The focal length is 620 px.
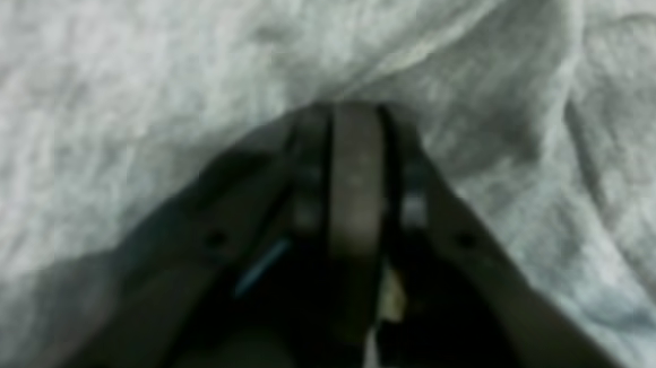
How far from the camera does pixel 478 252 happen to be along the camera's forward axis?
0.276 feet

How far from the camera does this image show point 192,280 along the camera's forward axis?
0.078 m

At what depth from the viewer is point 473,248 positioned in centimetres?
8.5

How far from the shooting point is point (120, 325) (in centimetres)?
7.1

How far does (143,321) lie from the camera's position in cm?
7.2

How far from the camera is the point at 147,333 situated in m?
0.070
